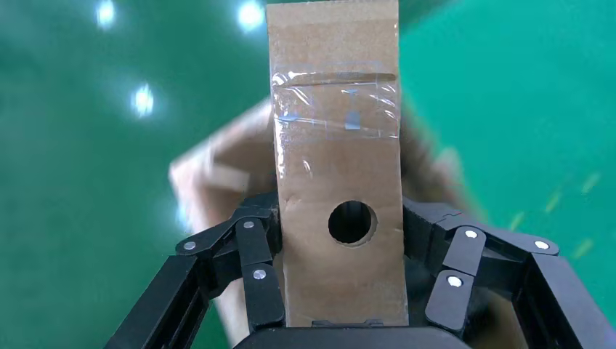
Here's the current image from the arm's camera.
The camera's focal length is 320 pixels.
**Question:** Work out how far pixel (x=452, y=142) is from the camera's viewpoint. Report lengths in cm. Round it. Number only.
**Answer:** 50

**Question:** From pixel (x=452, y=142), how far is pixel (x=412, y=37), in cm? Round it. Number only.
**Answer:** 18

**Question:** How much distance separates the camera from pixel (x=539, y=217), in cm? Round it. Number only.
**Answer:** 46

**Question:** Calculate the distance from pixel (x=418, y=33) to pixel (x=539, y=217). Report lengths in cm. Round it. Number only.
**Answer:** 34

